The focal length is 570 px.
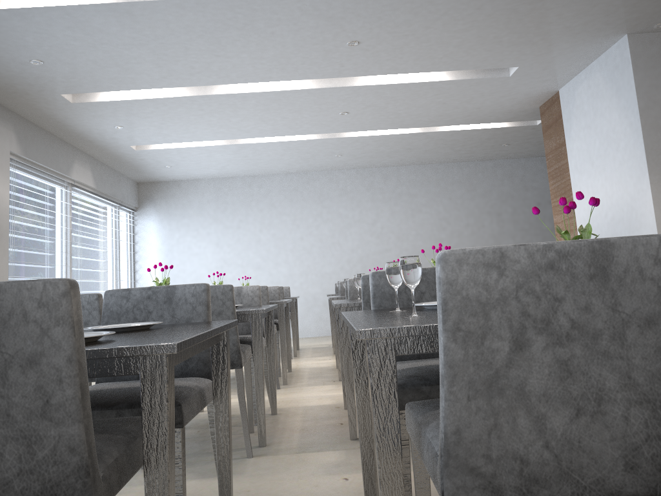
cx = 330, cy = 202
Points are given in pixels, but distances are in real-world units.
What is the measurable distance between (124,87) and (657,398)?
186 inches

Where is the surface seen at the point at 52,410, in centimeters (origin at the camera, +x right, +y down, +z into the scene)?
(-44, 33, 90)

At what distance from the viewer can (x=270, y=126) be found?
6258 mm

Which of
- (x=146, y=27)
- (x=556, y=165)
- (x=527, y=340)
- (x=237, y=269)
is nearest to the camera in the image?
(x=527, y=340)

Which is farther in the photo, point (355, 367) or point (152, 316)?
point (152, 316)

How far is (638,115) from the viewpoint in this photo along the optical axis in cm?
437

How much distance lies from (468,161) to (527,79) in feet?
12.0

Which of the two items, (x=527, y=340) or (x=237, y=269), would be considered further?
(x=237, y=269)

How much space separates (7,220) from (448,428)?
16.8 feet

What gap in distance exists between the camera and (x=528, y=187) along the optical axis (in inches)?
350

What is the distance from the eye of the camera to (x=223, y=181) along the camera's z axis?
8818 mm

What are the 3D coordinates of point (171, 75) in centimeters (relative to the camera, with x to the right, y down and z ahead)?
(-129, -103, 464)

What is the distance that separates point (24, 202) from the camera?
18.5ft

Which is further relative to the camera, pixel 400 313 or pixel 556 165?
pixel 556 165

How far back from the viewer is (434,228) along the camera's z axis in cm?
876

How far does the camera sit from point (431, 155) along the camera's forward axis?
828cm

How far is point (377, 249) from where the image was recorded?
8700mm

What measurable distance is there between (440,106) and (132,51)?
125 inches

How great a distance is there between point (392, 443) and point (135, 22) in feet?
11.2

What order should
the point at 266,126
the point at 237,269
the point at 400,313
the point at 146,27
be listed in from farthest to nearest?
the point at 237,269 > the point at 266,126 > the point at 146,27 > the point at 400,313

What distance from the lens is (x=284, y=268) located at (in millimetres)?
8634

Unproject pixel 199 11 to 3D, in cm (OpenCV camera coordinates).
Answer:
(-83, -122, 362)

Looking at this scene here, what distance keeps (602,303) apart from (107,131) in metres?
5.93
